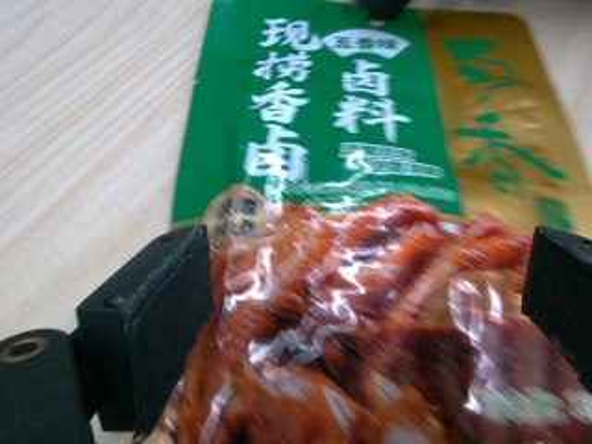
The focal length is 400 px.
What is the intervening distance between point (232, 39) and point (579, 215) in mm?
165

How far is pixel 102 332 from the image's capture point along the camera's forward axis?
0.07 m

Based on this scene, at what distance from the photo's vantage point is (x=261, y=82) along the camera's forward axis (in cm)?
17.0

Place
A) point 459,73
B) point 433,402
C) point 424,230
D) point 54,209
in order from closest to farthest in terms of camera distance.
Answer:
1. point 433,402
2. point 424,230
3. point 54,209
4. point 459,73

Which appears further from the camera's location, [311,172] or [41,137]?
[41,137]

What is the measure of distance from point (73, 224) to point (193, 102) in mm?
66

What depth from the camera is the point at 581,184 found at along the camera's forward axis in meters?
0.15

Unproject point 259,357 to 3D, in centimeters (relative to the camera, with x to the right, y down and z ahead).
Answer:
(-1.0, 3.7, 11.1)

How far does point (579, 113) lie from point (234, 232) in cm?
15.7

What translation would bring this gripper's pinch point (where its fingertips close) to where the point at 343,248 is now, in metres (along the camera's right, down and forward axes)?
(-0.005, 0.001, 0.012)

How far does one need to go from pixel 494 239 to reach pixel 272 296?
7.4 centimetres

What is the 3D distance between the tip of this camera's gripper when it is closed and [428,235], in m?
0.03

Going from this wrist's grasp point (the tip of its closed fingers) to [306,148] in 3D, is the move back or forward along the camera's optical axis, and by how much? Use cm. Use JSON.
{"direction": "forward", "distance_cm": 3.5}

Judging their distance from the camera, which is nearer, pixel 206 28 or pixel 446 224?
pixel 446 224

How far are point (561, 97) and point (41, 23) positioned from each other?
246mm

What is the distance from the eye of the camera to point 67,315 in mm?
134

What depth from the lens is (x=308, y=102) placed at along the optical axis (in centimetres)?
16.2

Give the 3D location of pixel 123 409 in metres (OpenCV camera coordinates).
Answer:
(-0.028, 0.031, 0.068)

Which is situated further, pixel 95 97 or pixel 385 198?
pixel 95 97

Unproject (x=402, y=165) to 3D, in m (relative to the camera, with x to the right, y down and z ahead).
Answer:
(0.039, -0.020, 0.142)

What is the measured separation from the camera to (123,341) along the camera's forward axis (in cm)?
6.4

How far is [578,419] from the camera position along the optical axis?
94 mm

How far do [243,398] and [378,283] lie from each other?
0.160ft

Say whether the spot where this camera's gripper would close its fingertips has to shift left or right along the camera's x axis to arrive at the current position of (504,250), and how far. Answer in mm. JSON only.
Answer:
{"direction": "right", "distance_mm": 47}

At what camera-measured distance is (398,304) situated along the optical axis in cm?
11.4

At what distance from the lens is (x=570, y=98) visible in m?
0.17

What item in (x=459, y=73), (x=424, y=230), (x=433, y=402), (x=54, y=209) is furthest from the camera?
(x=459, y=73)
